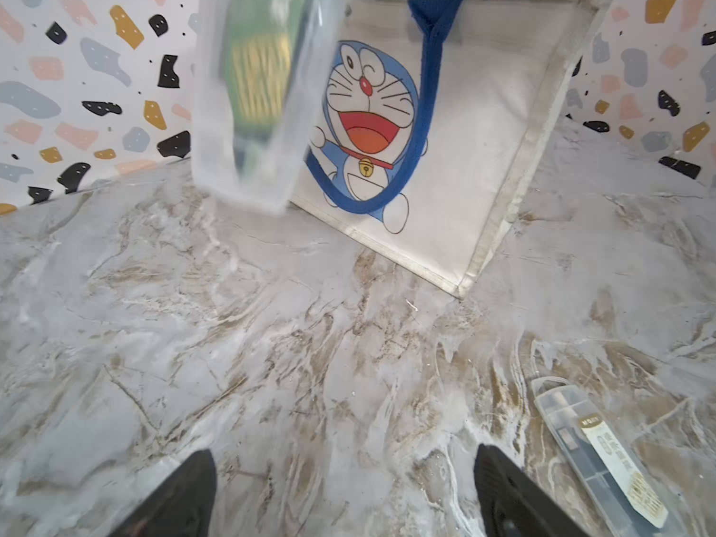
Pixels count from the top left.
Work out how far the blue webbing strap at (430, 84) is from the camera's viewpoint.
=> 230 millimetres
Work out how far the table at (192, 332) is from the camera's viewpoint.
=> 317 millimetres
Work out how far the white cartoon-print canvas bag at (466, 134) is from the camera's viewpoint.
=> 256 millimetres
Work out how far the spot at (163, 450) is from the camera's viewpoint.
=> 250 millimetres
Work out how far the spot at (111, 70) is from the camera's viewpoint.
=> 413 millimetres
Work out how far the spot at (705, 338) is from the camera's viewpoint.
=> 328 millimetres
